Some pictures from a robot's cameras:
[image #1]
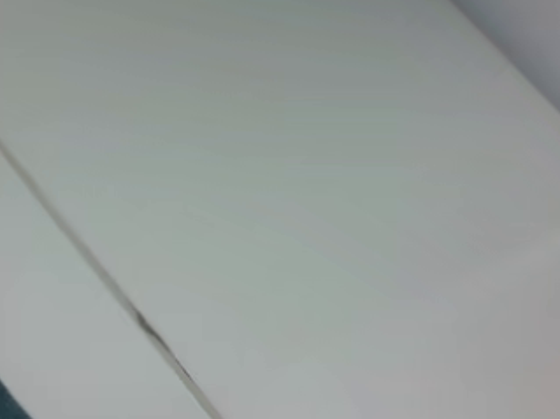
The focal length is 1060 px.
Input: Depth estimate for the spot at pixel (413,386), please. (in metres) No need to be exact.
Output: 0.42 m
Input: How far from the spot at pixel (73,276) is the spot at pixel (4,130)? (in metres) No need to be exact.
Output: 0.06 m
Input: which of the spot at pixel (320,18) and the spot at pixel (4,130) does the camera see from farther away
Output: the spot at pixel (320,18)
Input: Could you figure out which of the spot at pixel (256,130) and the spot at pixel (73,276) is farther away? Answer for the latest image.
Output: the spot at pixel (256,130)
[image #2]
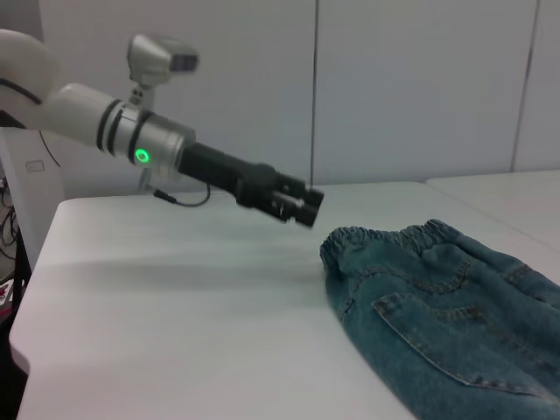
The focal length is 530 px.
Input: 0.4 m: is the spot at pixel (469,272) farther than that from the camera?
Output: yes
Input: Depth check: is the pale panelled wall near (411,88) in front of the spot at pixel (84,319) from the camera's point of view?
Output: no
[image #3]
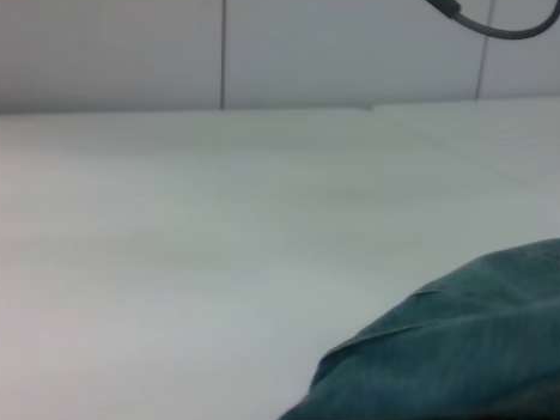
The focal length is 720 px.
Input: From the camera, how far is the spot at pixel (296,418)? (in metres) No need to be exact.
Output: 0.32 m
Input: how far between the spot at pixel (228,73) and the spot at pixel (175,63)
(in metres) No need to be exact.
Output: 0.06 m
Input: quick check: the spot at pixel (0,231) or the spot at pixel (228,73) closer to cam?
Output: the spot at pixel (0,231)
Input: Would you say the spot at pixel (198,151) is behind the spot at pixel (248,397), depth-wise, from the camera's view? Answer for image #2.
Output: yes
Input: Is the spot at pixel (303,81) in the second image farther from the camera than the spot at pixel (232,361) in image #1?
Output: yes
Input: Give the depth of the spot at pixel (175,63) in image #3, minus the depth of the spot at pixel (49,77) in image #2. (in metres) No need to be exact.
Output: 0.38 m
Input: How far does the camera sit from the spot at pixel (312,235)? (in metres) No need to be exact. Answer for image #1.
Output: 0.45 m
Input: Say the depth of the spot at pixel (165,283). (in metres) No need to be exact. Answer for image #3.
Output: 0.46 m
